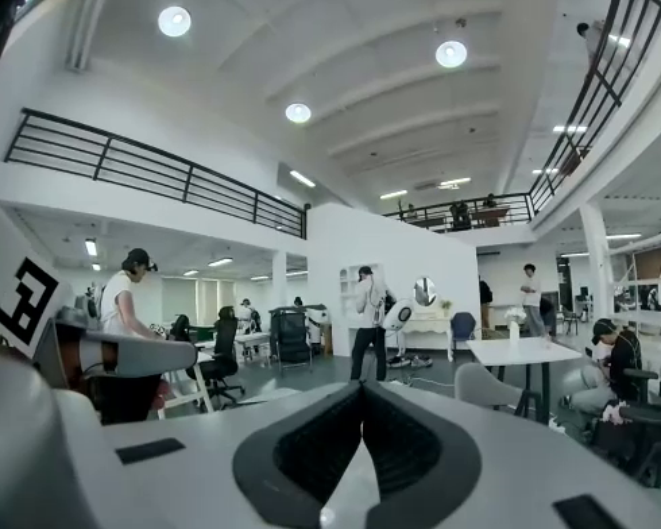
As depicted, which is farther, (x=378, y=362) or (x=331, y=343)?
(x=331, y=343)

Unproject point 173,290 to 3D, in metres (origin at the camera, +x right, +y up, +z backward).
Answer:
(-5.827, -0.854, -6.706)

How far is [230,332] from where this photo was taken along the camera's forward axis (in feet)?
7.88

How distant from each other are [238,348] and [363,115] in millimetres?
7076

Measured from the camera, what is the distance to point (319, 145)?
6743mm

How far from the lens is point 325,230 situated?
5.30m

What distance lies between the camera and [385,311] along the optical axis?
242.3cm

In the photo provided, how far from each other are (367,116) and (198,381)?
278.88 inches

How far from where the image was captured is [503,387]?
0.77m

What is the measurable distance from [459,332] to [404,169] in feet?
21.79

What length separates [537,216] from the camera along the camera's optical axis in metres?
3.20

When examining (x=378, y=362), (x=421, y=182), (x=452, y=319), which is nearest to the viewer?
(x=378, y=362)

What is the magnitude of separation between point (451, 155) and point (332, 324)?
7.11 metres

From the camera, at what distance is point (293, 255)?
5.48 m

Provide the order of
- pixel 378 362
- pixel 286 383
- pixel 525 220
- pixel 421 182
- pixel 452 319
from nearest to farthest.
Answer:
pixel 378 362
pixel 286 383
pixel 452 319
pixel 525 220
pixel 421 182

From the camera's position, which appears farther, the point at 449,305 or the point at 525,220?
the point at 525,220

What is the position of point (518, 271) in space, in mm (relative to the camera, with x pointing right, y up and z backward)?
(5265, -109, -4303)

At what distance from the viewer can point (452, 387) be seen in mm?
2017

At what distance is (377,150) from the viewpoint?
6681 mm

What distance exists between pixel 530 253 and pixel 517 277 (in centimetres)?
83.3

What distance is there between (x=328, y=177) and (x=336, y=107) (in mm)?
2446

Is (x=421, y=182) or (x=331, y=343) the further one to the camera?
(x=421, y=182)

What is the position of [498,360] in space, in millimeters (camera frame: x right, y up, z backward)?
(1031, -594, -920)
